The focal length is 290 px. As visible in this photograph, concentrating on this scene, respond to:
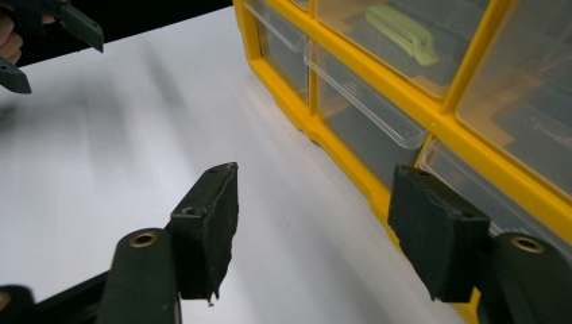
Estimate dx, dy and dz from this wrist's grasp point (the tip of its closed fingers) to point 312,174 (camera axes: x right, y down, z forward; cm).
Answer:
(1.6, 0.6, 16.4)

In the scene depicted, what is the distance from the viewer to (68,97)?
37.9cm

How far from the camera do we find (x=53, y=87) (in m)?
0.396

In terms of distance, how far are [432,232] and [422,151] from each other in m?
0.101

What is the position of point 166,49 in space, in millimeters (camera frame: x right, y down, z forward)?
(-178, -168, 436)

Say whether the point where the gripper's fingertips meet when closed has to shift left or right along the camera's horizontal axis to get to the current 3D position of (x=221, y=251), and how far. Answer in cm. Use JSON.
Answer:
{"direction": "left", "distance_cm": 2.6}

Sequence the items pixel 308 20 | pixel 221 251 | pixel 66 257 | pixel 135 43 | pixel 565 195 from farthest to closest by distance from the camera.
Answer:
pixel 135 43 > pixel 66 257 > pixel 308 20 > pixel 565 195 > pixel 221 251

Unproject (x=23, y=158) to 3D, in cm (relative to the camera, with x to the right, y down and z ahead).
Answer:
(-28.5, -0.3, 31.7)

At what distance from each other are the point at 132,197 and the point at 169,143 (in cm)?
7.0

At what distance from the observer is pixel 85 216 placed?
0.873 feet

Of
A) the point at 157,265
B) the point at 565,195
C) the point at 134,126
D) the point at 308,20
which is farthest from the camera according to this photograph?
the point at 134,126

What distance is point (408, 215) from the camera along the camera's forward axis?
9.0cm

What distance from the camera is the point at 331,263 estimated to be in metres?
0.223

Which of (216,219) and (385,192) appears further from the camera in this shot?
(385,192)

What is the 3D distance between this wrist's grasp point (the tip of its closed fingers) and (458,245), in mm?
55

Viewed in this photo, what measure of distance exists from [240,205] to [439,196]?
20.3 cm

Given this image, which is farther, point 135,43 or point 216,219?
point 135,43

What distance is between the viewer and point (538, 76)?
0.108m

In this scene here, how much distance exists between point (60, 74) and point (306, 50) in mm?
385

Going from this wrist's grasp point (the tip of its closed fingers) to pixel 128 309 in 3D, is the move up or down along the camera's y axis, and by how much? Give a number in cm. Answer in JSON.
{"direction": "down", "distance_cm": 1.8}

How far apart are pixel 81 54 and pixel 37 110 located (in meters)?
0.124

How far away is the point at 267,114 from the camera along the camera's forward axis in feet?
1.095

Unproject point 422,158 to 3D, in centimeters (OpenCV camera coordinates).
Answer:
(7.9, -0.2, 16.8)

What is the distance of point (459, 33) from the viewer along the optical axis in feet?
0.419

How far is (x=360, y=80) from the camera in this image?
0.195m

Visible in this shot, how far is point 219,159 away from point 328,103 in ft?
0.400

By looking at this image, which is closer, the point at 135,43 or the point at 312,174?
the point at 312,174
